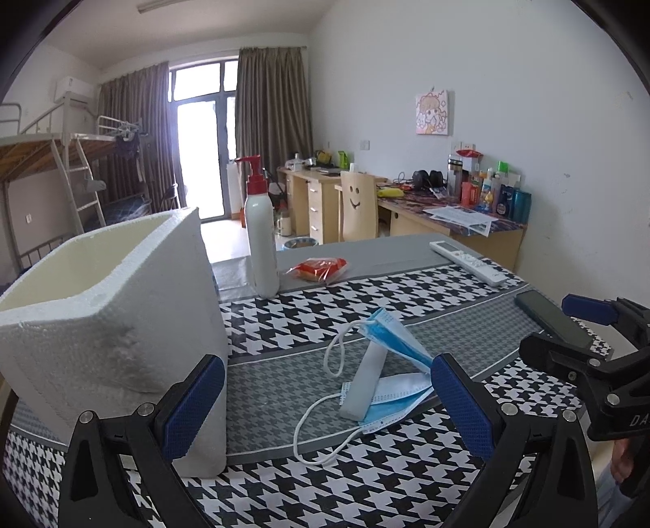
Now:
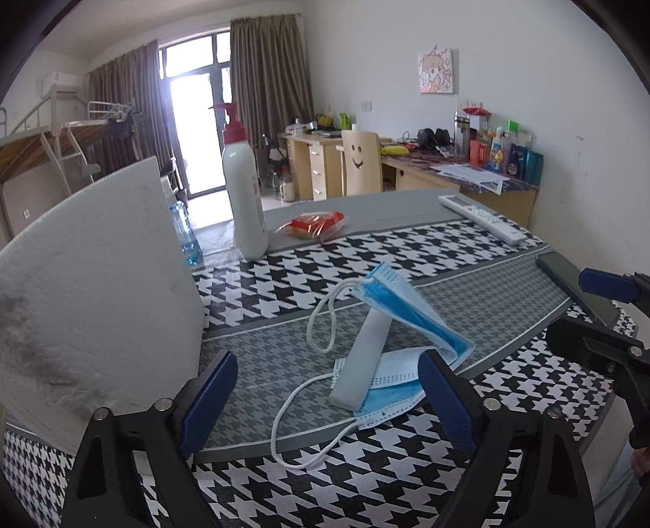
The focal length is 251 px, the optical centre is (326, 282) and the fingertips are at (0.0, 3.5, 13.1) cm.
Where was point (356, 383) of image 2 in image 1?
[360, 400]
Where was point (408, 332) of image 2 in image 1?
[400, 362]
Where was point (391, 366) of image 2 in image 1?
[387, 387]
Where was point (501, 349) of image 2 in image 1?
[477, 375]
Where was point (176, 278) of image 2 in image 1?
[212, 313]
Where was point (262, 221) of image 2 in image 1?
[276, 265]
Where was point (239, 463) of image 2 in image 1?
[266, 463]
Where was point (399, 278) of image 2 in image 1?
[394, 320]
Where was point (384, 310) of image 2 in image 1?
[383, 344]
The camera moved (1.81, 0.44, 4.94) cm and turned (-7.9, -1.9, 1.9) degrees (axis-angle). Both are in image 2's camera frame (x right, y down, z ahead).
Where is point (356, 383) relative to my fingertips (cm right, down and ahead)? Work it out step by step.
In image 1: (360, 400)
Lens distortion: too large to triangulate
Depth by eye: about 15.4 cm
Right of the camera: about 1.9 cm
Down from the camera: about 6.6 cm
Offset = (right, down, depth) - fingertips = (1.9, 6.6, 15.4) - (0.0, 3.5, 13.1) = (1.9, 3.1, 2.3) cm
Between the fingers? no
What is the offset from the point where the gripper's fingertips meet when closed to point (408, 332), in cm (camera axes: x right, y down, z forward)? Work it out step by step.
In image 1: (400, 362)
Lens distortion: small
With the camera's turn undone = (400, 362) rotated by (7.9, 1.9, -1.9) degrees = (409, 323)
Shift in y = 323 - 332 = -9 px, too small to triangulate
Depth by eye: about 19.6 cm
Right of the camera: about 6.8 cm
Down from the camera: about 4.1 cm
Offset = (right, down, depth) - fingertips = (6.8, 4.1, 19.6) - (0.0, 3.5, 13.1) = (6.8, 0.6, 6.5) cm
Between the fingers? no
